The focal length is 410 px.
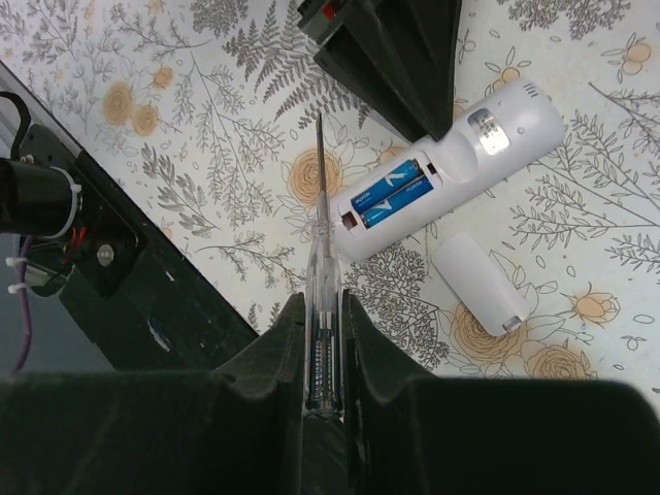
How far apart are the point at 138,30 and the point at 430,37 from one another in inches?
11.25

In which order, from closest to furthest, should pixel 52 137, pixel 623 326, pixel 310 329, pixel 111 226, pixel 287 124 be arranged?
pixel 310 329, pixel 623 326, pixel 287 124, pixel 111 226, pixel 52 137

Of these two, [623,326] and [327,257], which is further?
[623,326]

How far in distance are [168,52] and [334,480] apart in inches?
14.07

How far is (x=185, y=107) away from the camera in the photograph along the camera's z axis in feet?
1.083

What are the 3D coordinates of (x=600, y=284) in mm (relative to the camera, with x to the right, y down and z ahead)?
(141, 17, 210)

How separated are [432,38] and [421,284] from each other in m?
0.134

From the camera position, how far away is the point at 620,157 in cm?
20.9

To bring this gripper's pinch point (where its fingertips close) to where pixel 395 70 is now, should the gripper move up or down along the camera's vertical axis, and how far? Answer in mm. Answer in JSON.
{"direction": "up", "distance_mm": 108}

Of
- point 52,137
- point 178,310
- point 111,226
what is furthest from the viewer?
point 52,137

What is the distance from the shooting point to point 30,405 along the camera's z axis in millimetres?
33

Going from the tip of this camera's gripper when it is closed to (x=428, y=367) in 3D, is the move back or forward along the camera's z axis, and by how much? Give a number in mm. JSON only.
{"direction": "forward", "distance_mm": 94}

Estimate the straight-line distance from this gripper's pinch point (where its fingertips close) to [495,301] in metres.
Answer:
0.119

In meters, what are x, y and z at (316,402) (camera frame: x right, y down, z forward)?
(-0.004, 0.040, 0.107)

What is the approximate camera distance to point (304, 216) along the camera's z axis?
282 mm

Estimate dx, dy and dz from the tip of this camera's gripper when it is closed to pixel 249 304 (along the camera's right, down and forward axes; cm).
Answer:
(-5.8, 1.9, 14.7)

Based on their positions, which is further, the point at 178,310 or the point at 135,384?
the point at 178,310

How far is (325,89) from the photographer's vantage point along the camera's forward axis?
27.9 centimetres

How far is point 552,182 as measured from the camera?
0.221 m

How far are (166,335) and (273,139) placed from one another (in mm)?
180

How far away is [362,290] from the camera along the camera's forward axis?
262 mm

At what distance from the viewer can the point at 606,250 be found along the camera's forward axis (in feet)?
0.687

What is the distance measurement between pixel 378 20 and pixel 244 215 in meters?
0.167

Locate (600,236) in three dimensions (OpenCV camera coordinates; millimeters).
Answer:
(142, -8, 211)

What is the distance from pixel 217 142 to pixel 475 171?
19.7cm

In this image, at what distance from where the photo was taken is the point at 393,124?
0.242 metres

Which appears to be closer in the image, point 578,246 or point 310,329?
point 310,329
